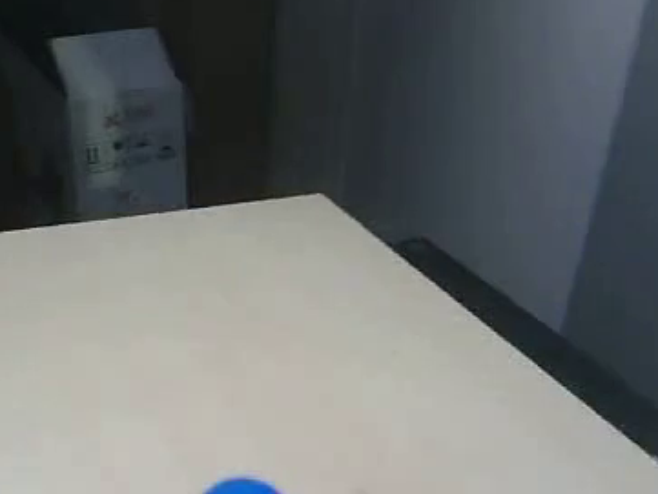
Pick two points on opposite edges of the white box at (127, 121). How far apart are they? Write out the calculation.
Actual size ≈ 20.7 cm
Edge pixels: (67, 129), (183, 115)
Size in the image = sqrt((183 - 67)^2 + (129 - 115)^2) = 117 px
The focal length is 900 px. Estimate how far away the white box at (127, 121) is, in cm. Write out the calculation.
Distance = focal length * actual size / size in the image = 900 * 20.7 / 117 = 159.2 cm
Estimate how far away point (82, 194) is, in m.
1.564
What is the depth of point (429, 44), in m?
1.262
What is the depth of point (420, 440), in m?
0.578
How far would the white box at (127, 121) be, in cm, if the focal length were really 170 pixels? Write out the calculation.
Distance = focal length * actual size / size in the image = 170 * 20.7 / 117 = 30.1 cm
